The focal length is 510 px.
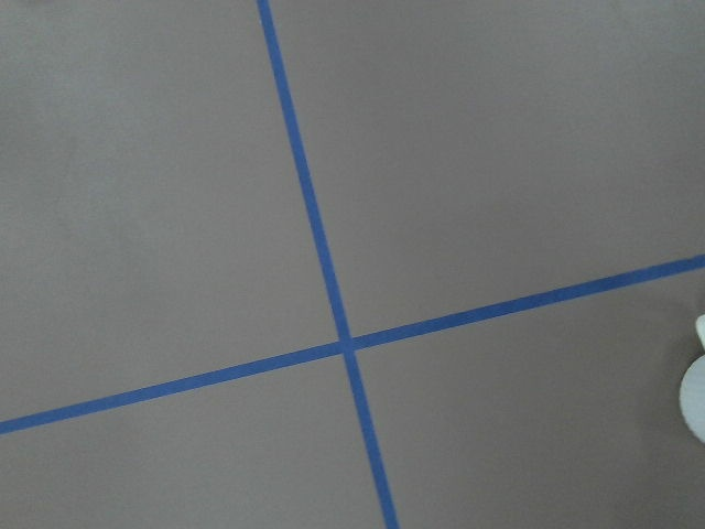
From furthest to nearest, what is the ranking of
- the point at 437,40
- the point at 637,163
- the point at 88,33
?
1. the point at 88,33
2. the point at 437,40
3. the point at 637,163

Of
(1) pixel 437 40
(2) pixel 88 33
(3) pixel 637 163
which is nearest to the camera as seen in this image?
(3) pixel 637 163

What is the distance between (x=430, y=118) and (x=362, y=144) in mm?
58

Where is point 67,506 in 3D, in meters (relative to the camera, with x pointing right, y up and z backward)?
(-0.231, -0.193, -0.412)

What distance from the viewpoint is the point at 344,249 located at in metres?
0.410

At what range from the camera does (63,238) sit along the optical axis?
437 millimetres

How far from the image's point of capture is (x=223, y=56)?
0.438 m

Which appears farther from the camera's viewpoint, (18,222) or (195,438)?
(18,222)

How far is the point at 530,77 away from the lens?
40.7 centimetres

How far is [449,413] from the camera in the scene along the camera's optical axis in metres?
0.388

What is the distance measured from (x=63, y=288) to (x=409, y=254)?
292mm

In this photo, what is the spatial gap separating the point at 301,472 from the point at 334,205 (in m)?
0.211

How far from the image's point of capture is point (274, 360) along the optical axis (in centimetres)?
40.7

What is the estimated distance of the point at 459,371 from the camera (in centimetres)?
39.1

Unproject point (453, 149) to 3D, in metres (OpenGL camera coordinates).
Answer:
(0.080, 0.094, -0.408)

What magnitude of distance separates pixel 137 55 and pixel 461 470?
0.436m

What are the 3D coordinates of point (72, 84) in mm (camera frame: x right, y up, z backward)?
(-248, 162, -451)

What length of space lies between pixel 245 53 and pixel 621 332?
376 mm

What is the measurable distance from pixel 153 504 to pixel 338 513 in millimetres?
148

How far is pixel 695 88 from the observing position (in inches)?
15.42

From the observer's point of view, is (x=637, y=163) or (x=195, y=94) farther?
(x=195, y=94)

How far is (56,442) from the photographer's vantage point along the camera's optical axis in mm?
419

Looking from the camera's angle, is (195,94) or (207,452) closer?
(207,452)
